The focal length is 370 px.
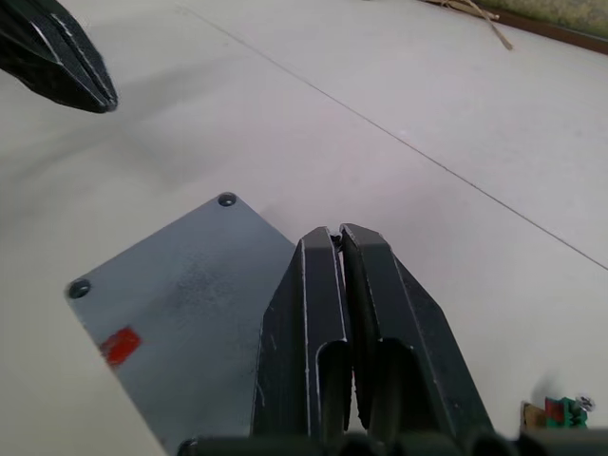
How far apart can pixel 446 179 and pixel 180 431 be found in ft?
0.727

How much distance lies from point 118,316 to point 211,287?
0.030 m

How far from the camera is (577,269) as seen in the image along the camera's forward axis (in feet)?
0.688

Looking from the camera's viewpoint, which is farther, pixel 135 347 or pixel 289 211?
pixel 289 211

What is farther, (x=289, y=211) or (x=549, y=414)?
(x=289, y=211)

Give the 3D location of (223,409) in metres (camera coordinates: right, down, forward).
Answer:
(-0.023, 0.051, 0.104)

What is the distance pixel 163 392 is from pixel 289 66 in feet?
1.074

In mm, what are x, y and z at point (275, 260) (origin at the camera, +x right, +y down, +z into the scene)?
(-11, 12, 137)

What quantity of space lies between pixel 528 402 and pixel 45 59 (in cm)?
23.5

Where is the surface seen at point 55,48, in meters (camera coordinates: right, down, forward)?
(-0.092, -0.066, 0.136)

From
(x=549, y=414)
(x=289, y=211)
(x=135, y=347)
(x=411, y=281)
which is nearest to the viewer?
(x=411, y=281)

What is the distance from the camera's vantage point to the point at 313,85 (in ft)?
1.110

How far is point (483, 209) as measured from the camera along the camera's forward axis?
238 mm

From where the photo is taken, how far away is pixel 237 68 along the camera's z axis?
0.352 m

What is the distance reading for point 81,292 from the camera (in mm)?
123

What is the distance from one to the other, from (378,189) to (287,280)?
185 mm

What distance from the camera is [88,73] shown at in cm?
14.2

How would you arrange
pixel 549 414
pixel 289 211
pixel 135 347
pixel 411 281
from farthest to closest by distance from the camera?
1. pixel 289 211
2. pixel 549 414
3. pixel 135 347
4. pixel 411 281

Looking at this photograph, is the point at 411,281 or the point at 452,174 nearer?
the point at 411,281

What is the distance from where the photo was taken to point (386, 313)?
2.49 inches

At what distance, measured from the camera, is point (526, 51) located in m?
0.423

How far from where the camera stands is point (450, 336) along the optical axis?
0.063m

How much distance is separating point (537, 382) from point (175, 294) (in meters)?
0.160
